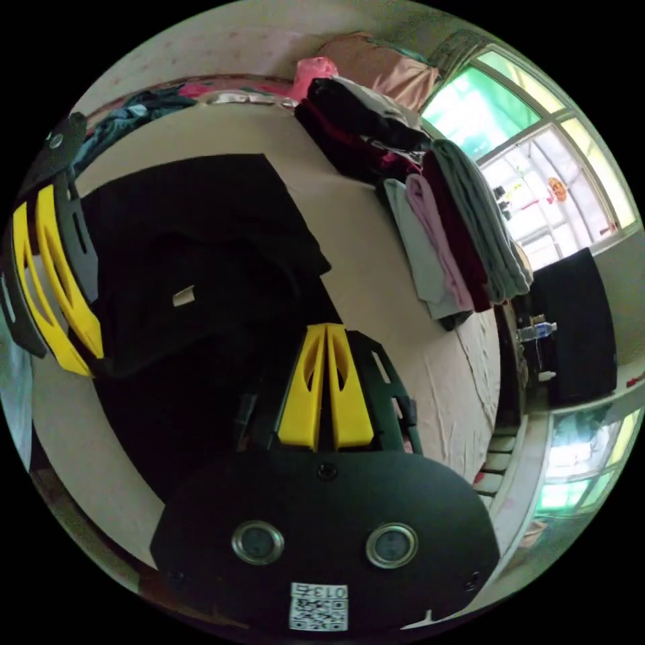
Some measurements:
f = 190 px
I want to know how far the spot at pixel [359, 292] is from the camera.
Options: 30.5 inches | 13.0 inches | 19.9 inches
13.0 inches
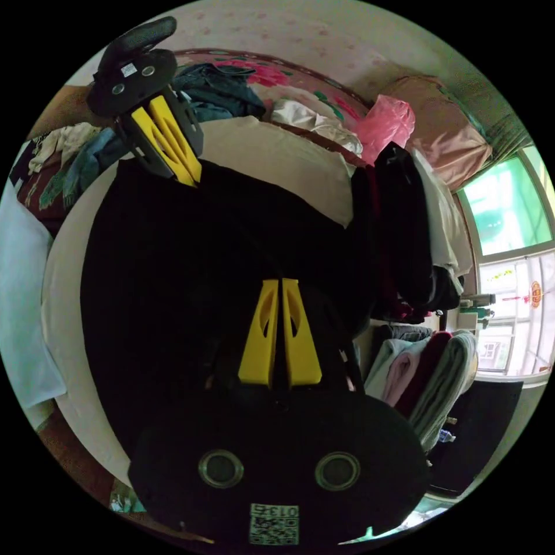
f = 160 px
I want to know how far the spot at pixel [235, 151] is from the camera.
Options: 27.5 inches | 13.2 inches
13.2 inches
